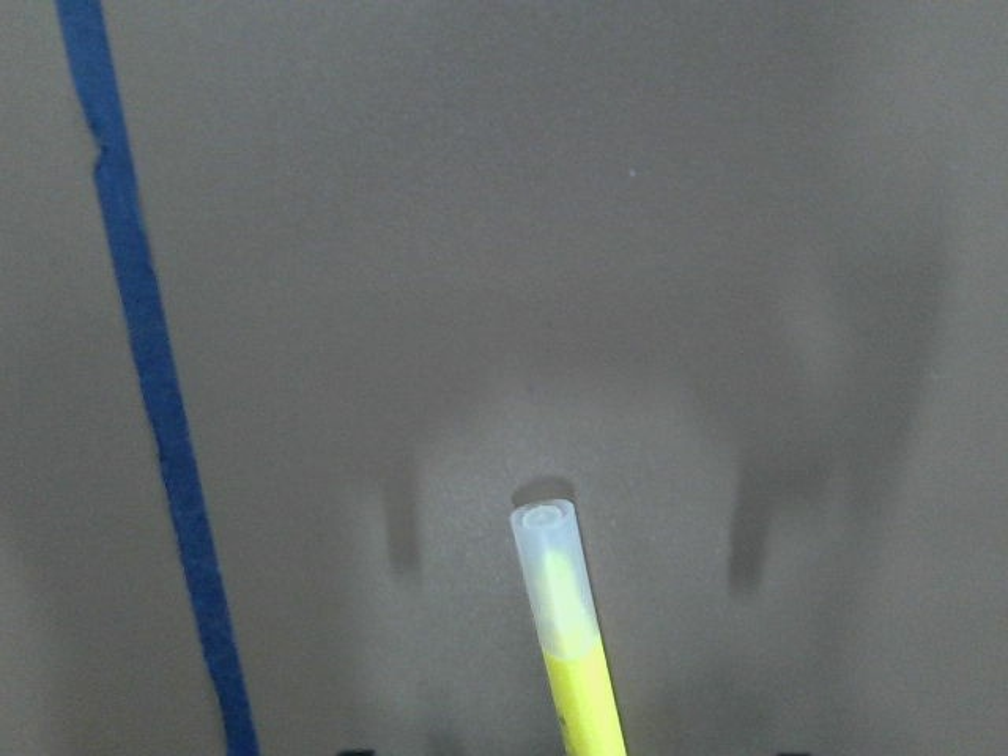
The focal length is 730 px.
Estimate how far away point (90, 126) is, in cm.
16.3
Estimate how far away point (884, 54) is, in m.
0.150
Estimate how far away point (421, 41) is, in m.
0.155
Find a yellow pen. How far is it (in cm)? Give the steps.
Pixel: (547, 536)
Opposite edges: (538, 637), (597, 625)
Apparent size = sqrt((597 - 538)^2 + (637 - 625)^2) = 60 px
Physical size: about 1.5 cm
Distance = focal length * physical size / apparent size = 730 * 1.5 / 60 = 18.2 cm
